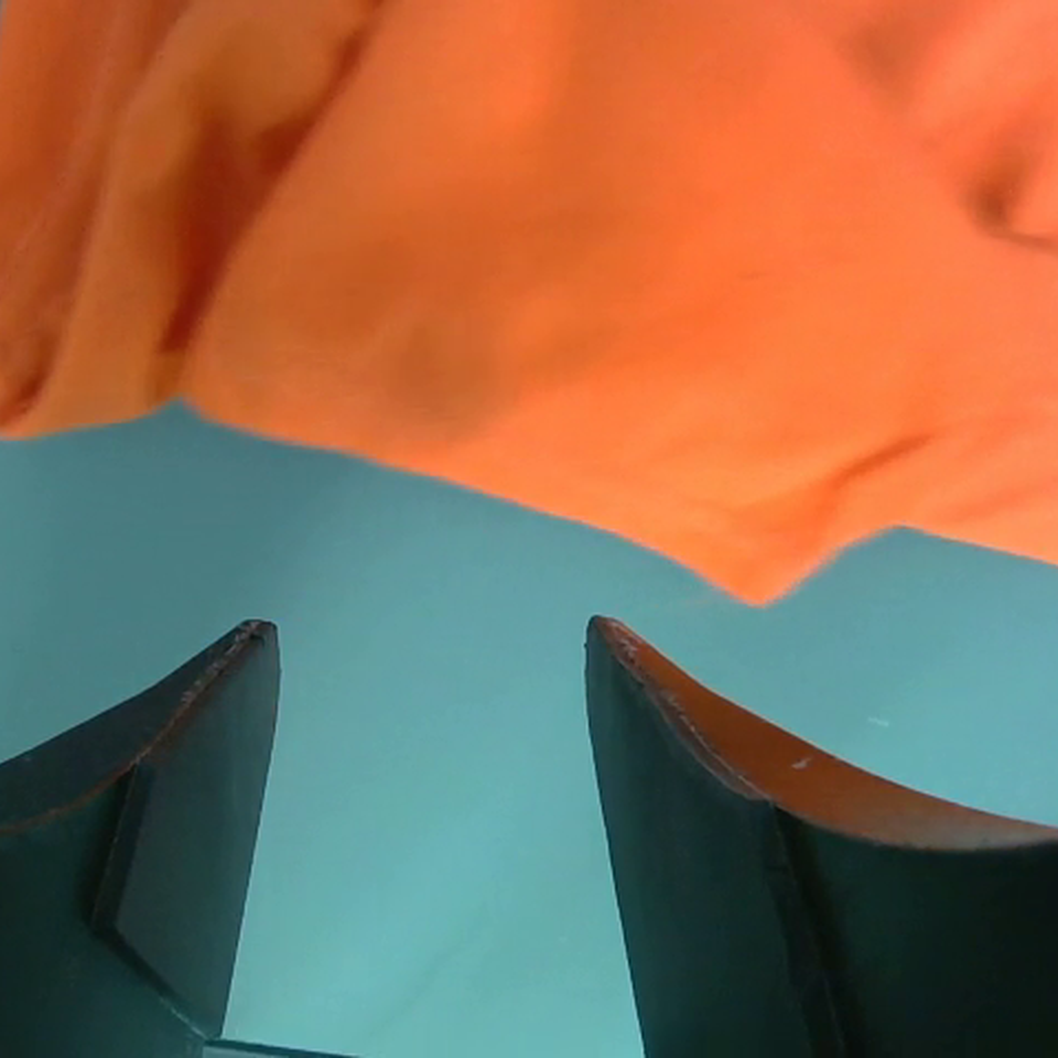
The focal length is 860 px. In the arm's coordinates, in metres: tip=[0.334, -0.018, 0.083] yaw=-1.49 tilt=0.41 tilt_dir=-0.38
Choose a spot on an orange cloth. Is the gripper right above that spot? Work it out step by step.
Orange cloth: pixel (732, 285)
Where the gripper would land: (379, 478)
Offset right in the image: about 0.071 m
Offset up in the image: about 0.047 m
Image right, in the arm's axes = (cos(yaw), sin(yaw)) = (cos(-1.49), sin(-1.49)) = (0.081, -0.997)
Image up, in the arm's axes = (-sin(yaw), cos(yaw)) = (0.997, 0.081)
Move = offset right * image right + offset up * image up = 0.071 * (0.081, -0.997) + 0.047 * (0.997, 0.081) = (0.053, -0.067) m
Goal = tip + move = (0.334, -0.018) + (0.053, -0.067) = (0.387, -0.085) m
Distance to move = sqrt(0.053^2 + (-0.067)^2) = 0.085 m
Lined up (within 0.02 m)? 0.085 >= 0.02, so no
